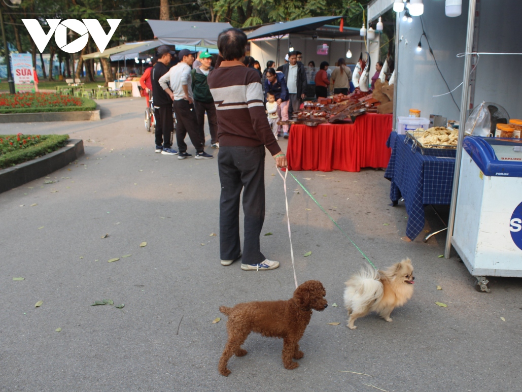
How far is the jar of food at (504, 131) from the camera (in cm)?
495.7
